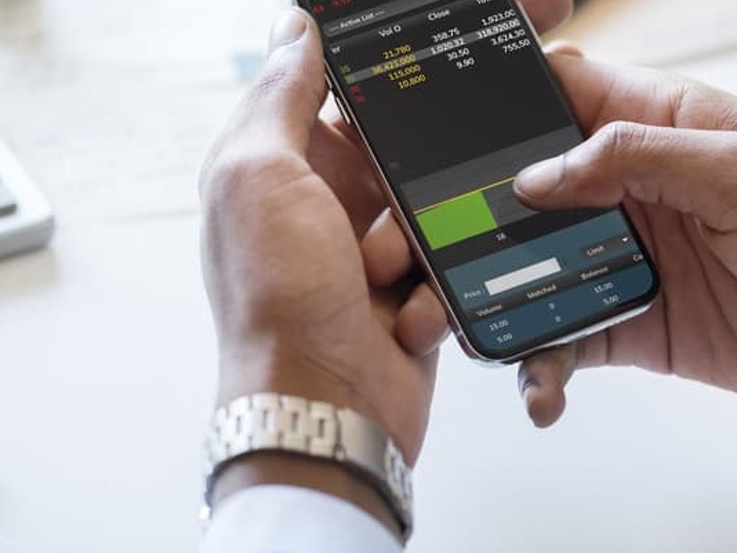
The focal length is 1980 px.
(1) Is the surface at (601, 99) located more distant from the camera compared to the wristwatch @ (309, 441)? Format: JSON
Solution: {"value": true}
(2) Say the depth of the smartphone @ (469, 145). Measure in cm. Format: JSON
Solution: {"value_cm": 67.7}
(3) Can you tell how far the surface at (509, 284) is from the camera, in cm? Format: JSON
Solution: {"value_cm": 66.2}
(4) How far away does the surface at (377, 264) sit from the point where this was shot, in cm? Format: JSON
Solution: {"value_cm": 65.6}
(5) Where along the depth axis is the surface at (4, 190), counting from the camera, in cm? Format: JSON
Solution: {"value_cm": 71.2}
